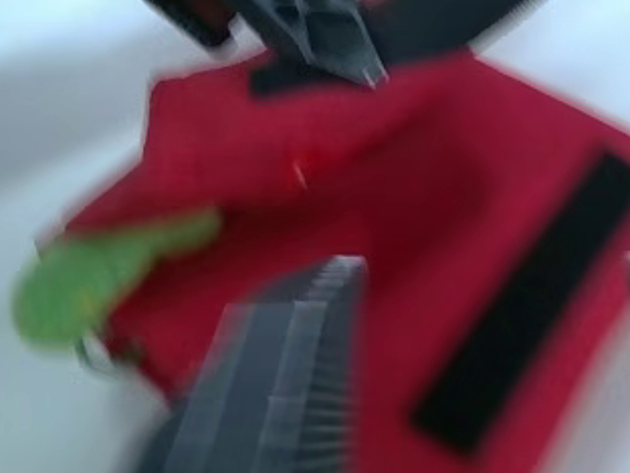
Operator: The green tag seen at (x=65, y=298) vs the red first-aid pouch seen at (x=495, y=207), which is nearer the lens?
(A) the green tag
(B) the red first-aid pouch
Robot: (A)
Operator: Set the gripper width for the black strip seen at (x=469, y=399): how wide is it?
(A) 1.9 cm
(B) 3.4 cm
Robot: (A)
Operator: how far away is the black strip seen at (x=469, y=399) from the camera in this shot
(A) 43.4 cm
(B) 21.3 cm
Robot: (B)
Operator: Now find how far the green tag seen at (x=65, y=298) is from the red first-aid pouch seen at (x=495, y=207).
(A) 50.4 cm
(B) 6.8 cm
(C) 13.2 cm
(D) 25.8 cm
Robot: (C)
